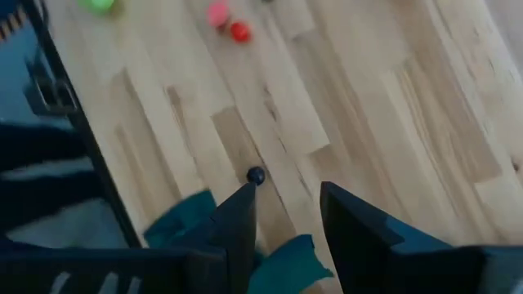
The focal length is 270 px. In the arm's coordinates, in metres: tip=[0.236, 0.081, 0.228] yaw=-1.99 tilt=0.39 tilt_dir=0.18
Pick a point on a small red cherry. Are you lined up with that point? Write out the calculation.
Small red cherry: pixel (240, 29)
Where the gripper would land: (316, 156)
Offset right in the image: about -0.098 m
Offset up in the image: about 0.163 m
Image right, in the arm's axes = (cos(yaw), sin(yaw)) = (cos(-1.99), sin(-1.99)) = (-0.407, -0.913)
Image up, in the arm's axes = (-sin(yaw), cos(yaw)) = (0.913, -0.407)
Move = offset right * image right + offset up * image up = -0.098 * (-0.407, -0.913) + 0.163 * (0.913, -0.407) = (0.189, 0.023) m
New position = tip + move = (0.236, 0.081) + (0.189, 0.023) = (0.425, 0.104) m
Length of the move = sqrt(0.189^2 + 0.023^2) = 0.190 m
Lined up (within 0.02 m)? 0.190 >= 0.02, so no
